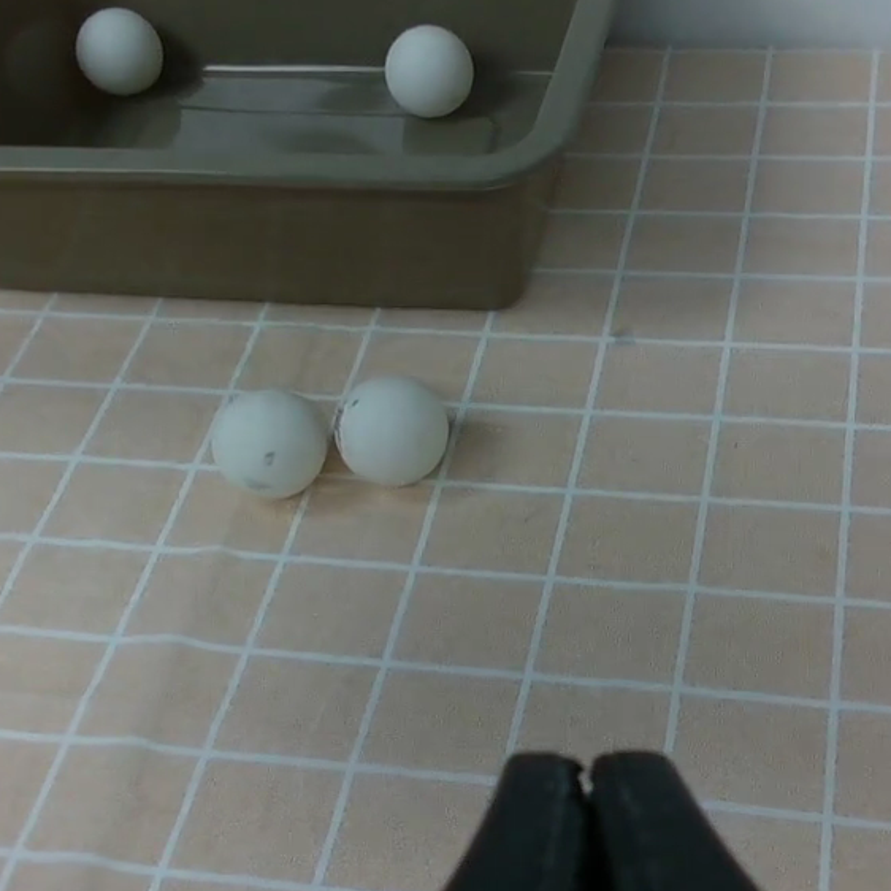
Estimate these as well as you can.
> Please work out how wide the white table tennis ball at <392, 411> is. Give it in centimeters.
Approximately 3.9 centimeters.
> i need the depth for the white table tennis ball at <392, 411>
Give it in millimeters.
Approximately 498 millimeters.
